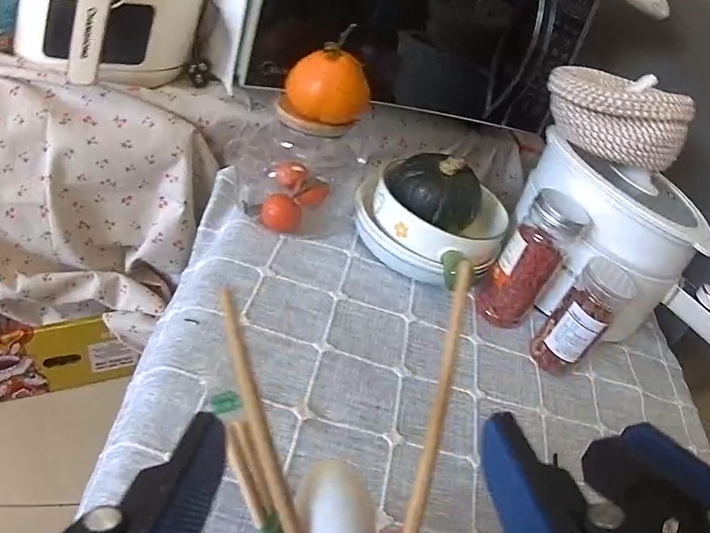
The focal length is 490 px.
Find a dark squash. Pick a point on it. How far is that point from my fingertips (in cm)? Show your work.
Where the fingertips would meet: at (350, 426), depth ≈ 13.1 cm
Dark squash: at (441, 210), depth ≈ 48.6 cm
Forward = object depth − fingertip depth = 48.6 − 13.1 = 35.5 cm
Right of the fingertips ≈ 9.2 cm
Down from the fingertips ≈ -12.6 cm
Total distance = √(forward² + right² + down²) = √(35.5² + 9.2² + (-12.6)²) = 38.8 cm
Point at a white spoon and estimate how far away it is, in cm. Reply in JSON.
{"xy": [338, 514], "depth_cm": 18.0}
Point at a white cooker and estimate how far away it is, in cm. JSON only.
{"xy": [626, 214], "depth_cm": 41.7}
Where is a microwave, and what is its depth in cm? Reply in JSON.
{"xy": [405, 24], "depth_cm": 50.1}
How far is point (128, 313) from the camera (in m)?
0.59
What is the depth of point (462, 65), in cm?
56.6
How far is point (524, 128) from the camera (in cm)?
65.7
